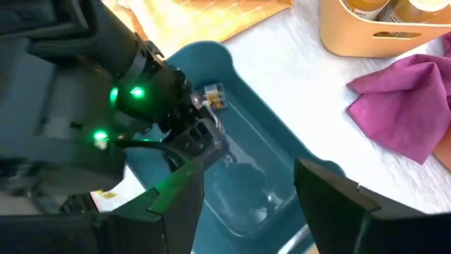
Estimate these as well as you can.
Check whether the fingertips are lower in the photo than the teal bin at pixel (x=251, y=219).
No.
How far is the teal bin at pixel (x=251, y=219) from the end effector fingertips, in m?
I'd put it at 0.281 metres.
